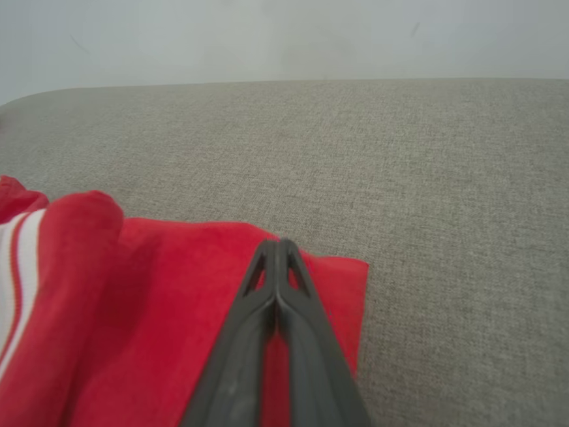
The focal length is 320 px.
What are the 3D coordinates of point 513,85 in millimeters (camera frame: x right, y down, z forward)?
(167, -93, 228)

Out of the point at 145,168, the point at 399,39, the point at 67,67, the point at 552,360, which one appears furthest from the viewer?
the point at 67,67

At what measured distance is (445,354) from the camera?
0.332 ft

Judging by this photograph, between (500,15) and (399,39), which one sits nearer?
(500,15)

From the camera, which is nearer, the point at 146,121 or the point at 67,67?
the point at 146,121

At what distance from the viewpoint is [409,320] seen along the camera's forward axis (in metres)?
0.110

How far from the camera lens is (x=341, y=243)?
0.137 m

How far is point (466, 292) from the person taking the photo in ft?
0.373

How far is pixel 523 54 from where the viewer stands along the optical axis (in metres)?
0.339

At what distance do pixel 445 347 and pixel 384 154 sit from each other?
0.107 m

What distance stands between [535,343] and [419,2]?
370mm

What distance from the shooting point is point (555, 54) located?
328mm

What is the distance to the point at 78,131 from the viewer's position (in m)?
0.275

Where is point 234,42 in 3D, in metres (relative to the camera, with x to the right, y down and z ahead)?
(-0.070, -0.240, 0.447)

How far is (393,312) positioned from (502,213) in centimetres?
6.9

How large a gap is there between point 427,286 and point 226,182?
116 mm

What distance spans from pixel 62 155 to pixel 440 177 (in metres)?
0.263

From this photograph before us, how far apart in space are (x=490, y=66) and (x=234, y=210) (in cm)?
36.6

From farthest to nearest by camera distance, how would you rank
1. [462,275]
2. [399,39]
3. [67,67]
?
1. [67,67]
2. [399,39]
3. [462,275]

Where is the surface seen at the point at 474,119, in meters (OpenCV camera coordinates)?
(0.116, -0.057, 0.193)

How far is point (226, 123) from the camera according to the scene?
0.776ft

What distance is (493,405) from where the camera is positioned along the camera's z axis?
0.294 feet

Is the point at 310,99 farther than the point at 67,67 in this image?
No
